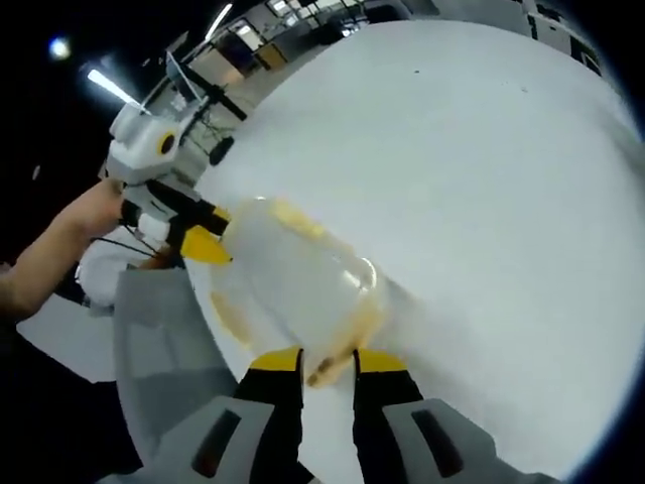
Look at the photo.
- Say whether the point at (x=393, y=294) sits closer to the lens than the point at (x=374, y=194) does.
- Yes.
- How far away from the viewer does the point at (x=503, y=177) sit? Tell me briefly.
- It's 15.6 cm away.
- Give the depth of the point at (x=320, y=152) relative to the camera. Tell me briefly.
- Estimated at 30.0 cm.
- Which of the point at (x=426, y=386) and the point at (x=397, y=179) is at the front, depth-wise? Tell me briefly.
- The point at (x=426, y=386), by the look of it.
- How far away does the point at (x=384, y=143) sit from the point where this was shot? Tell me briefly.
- About 24.7 cm.
